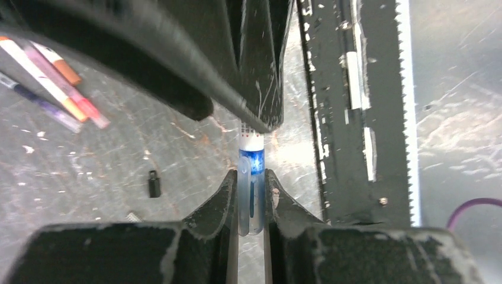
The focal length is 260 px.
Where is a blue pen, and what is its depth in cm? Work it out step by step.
Location: (251, 149)
Edge pixels: (237, 179), (264, 179)
Apparent span = 264 - 237 = 27 px
True span ≈ 1.2 cm
Depth = focal length * true span / apparent span = 260 * 1.2 / 27 = 11.6 cm
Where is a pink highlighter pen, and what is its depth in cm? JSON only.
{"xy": [35, 56], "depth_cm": 28.9}
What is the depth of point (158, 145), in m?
0.318
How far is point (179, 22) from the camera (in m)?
0.057
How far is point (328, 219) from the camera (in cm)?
34.4
